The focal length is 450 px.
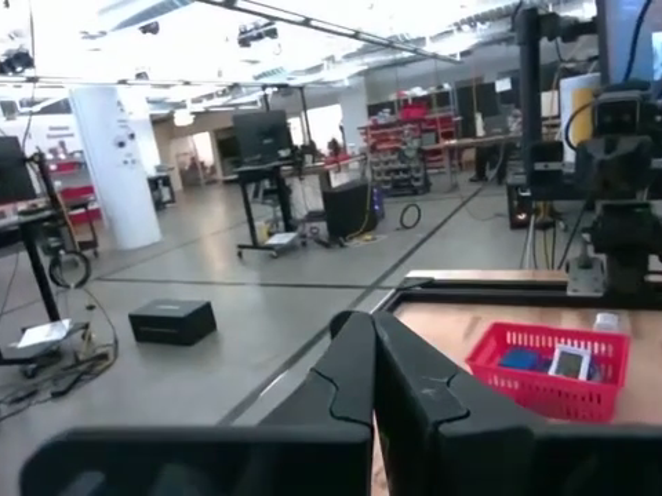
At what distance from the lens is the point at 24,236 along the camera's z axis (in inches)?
117.44

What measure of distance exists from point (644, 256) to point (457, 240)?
3.402 metres

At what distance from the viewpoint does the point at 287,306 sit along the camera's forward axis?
318.7 centimetres

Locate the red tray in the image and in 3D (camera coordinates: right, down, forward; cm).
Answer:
(549, 369), at (23.2, 13.0, 47.1)

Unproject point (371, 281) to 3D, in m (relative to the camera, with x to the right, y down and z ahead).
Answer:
(0.307, 0.257, 3.389)

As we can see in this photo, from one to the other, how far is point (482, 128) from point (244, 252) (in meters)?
3.219

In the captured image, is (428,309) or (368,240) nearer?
(428,309)

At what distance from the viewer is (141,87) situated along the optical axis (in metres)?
5.610

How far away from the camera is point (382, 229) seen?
4.878m

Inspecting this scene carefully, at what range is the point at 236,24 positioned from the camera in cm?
537.0

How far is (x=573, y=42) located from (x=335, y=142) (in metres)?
4.503

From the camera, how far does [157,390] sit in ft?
7.756

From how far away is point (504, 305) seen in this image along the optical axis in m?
0.744

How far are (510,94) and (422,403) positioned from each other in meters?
5.969

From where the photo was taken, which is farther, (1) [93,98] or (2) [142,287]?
(1) [93,98]

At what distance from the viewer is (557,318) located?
66.7 cm

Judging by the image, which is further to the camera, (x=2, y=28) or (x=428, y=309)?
(x=2, y=28)

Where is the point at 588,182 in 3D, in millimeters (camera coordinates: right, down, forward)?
(297, -76, 513)
